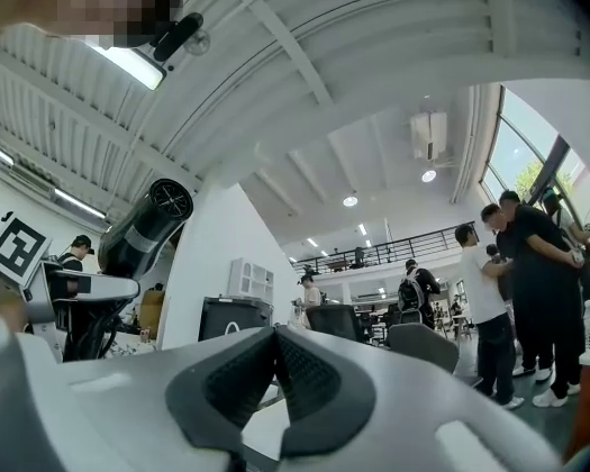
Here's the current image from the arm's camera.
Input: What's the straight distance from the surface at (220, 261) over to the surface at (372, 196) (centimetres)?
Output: approximately 658 cm
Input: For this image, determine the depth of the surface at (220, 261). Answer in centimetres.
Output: approximately 266 cm
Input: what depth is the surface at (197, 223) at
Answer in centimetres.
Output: approximately 157 cm
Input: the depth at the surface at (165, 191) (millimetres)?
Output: approximately 161 mm
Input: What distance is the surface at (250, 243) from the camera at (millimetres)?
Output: approximately 3444 mm
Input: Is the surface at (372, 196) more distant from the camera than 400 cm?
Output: yes
